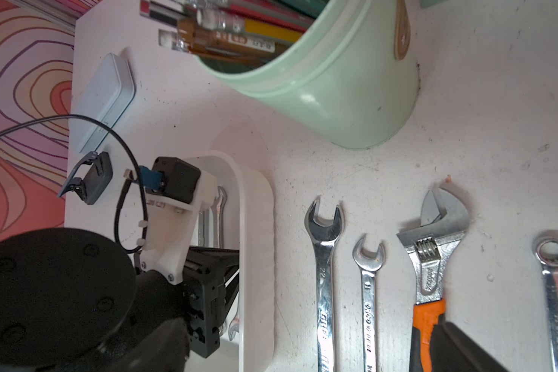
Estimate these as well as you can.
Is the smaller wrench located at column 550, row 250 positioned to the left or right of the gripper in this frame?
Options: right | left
right
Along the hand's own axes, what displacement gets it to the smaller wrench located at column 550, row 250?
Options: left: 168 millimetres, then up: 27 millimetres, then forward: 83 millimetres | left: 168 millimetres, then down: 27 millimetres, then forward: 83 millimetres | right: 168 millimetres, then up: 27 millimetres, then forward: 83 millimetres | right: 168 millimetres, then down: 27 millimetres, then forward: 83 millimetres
right: 168 millimetres, then down: 27 millimetres, then forward: 83 millimetres
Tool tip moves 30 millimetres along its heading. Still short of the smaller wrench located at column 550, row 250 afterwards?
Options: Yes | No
Yes
